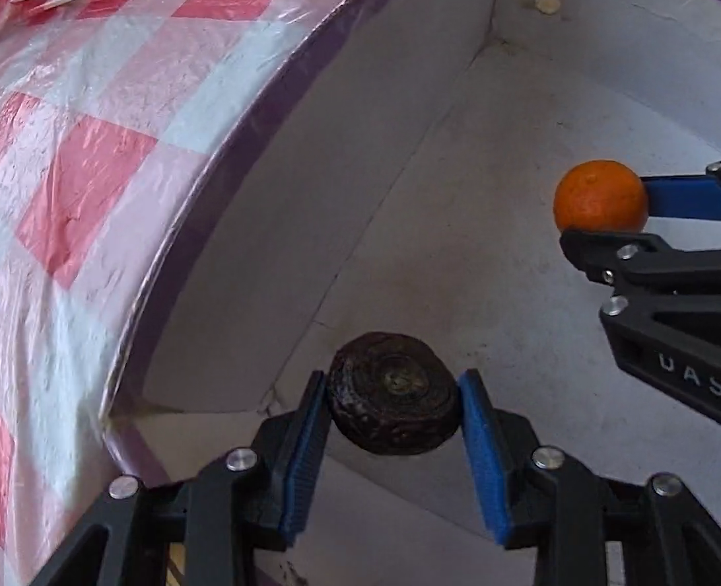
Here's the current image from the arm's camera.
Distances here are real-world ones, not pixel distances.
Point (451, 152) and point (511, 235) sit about 0.059 m from each other.
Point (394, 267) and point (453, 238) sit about 0.034 m from each other.
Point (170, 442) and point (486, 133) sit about 0.219 m from each other.
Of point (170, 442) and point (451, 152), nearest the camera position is point (170, 442).
